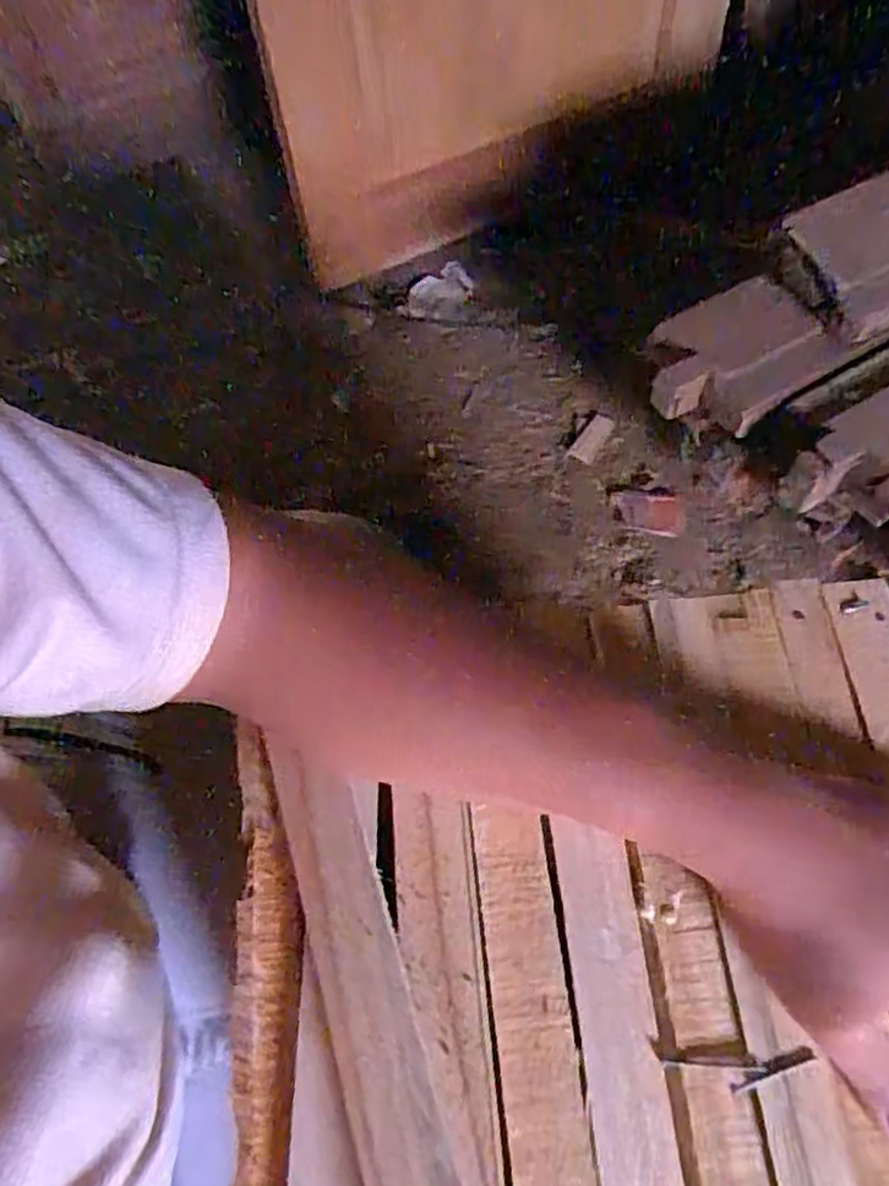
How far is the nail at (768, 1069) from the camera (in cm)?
30.7
